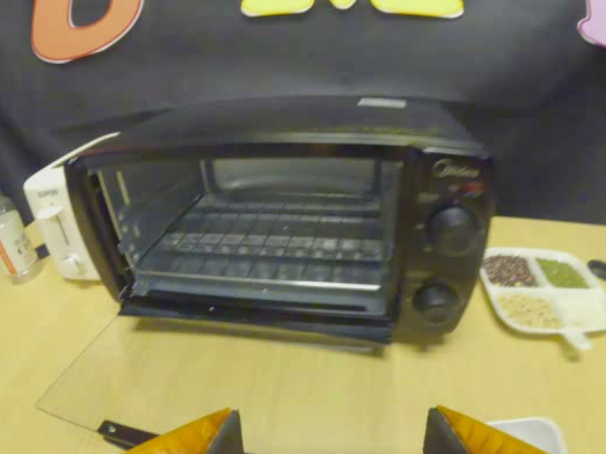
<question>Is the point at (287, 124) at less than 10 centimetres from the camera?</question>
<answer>No.</answer>
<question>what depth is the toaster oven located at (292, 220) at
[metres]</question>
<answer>Approx. 0.47 metres.</answer>
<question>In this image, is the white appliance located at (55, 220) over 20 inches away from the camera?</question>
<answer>No.</answer>
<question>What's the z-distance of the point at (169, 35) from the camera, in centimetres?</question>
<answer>Approx. 54 centimetres.</answer>
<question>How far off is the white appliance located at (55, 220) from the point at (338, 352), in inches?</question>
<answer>Approx. 15 inches.</answer>
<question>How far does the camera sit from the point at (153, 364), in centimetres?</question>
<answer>Approx. 32 centimetres.</answer>
